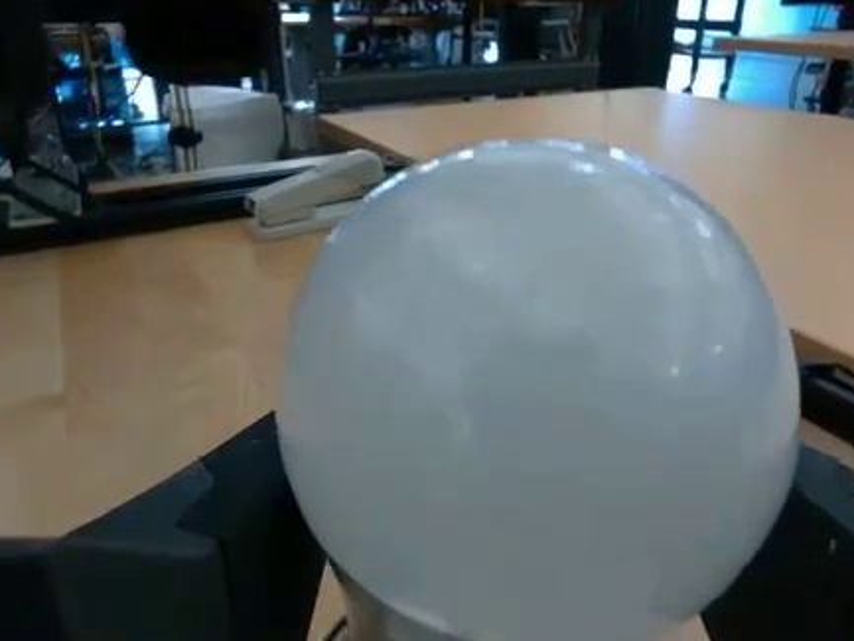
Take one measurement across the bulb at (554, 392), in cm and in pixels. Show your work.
Real span ≈ 5.6 cm
Edges: (284, 392), (795, 392)
Span in pixels = 795 − 284 = 511 px
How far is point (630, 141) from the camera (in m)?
0.81
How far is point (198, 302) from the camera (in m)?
0.38
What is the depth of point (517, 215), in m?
0.07
